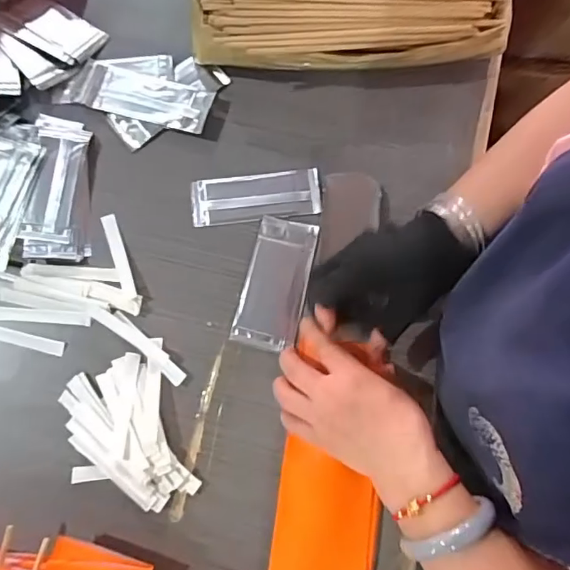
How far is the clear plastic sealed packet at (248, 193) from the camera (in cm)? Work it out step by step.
Edges: (191, 204), (321, 190)
True size ≈ 12.8 cm
Apparent size = sqrt((321 - 191)^2 + (204 - 190)^2) = 131 px
Focal length ≈ 490 px
Depth = focal length * true size / apparent size = 490 * 12.8 / 131 = 47.9 cm
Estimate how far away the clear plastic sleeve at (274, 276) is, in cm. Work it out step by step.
Edges: (295, 221), (259, 349)
True size ≈ 12.5 cm
Apparent size = sqrt((295 - 259)^2 + (349 - 221)^2) = 133 px
Depth = focal length * true size / apparent size = 490 * 12.5 / 133 = 46.1 cm
